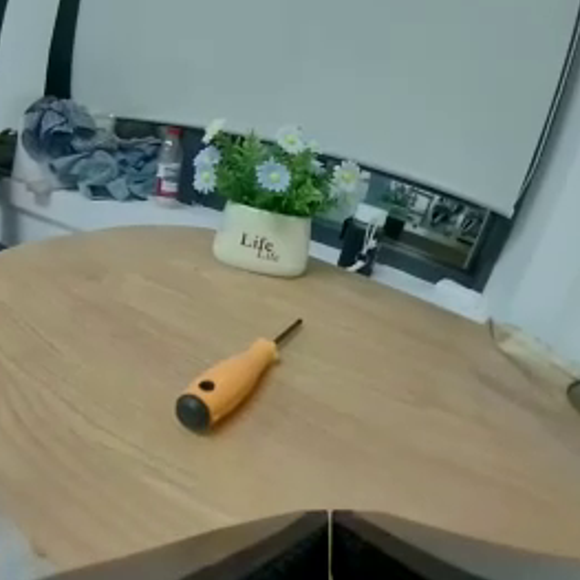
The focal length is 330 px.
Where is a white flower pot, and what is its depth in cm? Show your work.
Position in the image: (254, 241)
Opposite edges: (218, 231), (307, 250)
Span in the image = √((307 - 218)² + (250 - 231)²) = 91 px
Physical span ≈ 11.3 cm
Distance = focal length · physical span / span in the image = 330 · 11.3 / 91 = 41.0 cm
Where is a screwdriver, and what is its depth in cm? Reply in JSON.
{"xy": [228, 382], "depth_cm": 18.4}
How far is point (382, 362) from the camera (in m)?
0.299
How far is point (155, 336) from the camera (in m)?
0.239
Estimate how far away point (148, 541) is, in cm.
11.6
